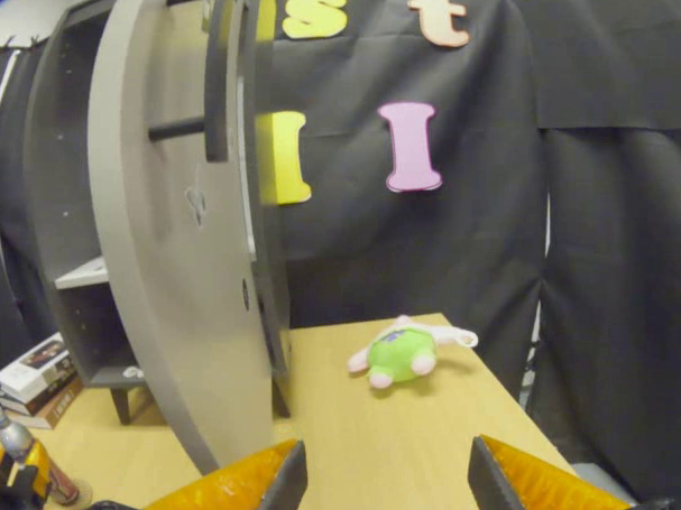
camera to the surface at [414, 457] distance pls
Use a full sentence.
The depth of the surface at [414, 457] is 39.9 centimeters.
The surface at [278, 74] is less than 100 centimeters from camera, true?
yep
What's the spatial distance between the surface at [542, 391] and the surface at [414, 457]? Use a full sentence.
Measured in 3D, the distance from the surface at [542, 391] to the surface at [414, 457] is 71.7 centimeters.
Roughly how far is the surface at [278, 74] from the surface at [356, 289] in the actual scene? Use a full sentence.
As the crow flies, the surface at [278, 74] to the surface at [356, 289] is 61.3 centimeters.
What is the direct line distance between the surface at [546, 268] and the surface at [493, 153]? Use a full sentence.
As the crow flies, the surface at [546, 268] to the surface at [493, 153] is 37.1 centimeters.
